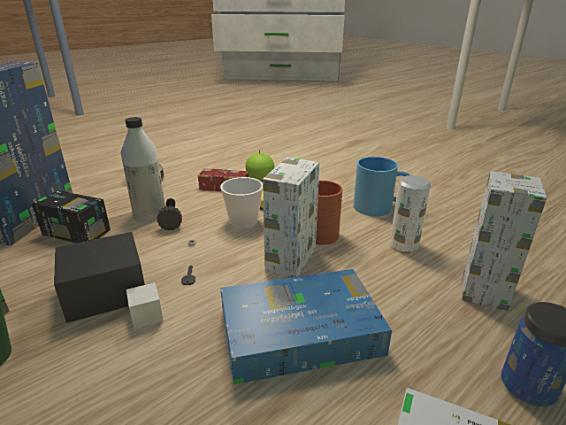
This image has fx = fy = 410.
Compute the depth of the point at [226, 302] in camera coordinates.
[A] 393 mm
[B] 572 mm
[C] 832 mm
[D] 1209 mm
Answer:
B
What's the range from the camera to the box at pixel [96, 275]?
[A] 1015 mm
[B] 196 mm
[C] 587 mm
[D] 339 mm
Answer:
C
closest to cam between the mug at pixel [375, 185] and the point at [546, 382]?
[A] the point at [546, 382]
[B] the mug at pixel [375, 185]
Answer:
A
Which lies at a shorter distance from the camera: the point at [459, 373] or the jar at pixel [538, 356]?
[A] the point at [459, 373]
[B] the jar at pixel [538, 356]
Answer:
B
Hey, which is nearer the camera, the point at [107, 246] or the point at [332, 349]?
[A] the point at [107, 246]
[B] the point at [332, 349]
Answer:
B
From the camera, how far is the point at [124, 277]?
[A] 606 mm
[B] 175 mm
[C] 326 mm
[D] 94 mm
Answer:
A
